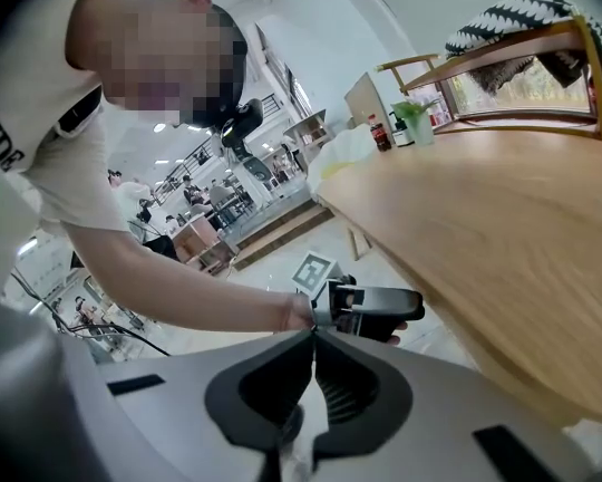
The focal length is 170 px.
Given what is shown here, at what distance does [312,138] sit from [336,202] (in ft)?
7.02

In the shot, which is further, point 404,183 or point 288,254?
point 288,254

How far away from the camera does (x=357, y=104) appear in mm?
1322

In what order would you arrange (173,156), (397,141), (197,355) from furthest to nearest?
(173,156), (397,141), (197,355)

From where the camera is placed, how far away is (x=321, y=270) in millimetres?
234

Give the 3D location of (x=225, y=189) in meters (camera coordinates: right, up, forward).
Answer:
(-1.356, 0.930, 2.868)

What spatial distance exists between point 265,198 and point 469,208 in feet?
8.67

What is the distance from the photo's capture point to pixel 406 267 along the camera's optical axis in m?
0.14

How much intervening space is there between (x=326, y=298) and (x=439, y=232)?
0.15 metres

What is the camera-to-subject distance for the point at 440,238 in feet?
0.42

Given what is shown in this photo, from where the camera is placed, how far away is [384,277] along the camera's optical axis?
693 millimetres

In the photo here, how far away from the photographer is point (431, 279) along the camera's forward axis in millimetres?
104

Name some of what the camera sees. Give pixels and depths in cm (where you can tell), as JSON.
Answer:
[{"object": "small plant", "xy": [408, 122], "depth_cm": 38.2}, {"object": "tabletop", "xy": [520, 224]}]

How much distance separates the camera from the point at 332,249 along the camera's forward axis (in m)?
1.16

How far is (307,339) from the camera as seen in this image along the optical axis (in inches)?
3.60

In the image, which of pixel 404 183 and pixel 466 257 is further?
pixel 404 183

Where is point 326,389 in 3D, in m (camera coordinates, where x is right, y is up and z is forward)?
(0.013, -0.089, 0.080)

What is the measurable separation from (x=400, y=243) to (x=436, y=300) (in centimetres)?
6.8
